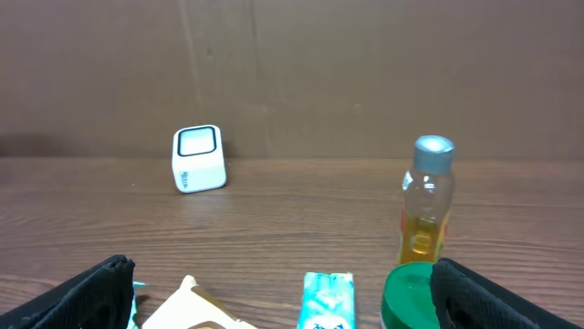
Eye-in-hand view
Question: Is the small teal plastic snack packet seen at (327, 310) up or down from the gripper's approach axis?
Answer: down

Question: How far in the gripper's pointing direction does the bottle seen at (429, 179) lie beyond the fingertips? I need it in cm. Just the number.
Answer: 15.7

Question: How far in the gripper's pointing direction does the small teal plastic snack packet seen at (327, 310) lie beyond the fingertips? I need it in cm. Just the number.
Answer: 11.9

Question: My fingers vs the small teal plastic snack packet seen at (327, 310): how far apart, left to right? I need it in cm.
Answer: right: 3.4

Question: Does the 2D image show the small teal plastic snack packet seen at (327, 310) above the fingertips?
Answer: no

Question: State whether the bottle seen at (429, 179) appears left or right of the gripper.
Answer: right

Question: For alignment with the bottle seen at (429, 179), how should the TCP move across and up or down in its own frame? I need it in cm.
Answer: right: 12.1, then down: 4.8

